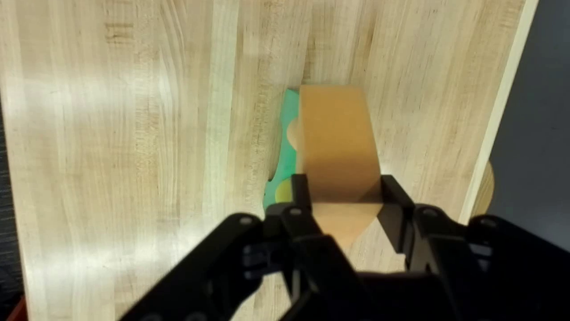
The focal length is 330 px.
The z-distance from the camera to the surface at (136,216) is 40.0 centimetres.
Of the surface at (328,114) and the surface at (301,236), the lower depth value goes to the surface at (301,236).
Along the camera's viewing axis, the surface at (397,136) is 42.9 centimetres out.
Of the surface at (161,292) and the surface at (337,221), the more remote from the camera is the surface at (337,221).
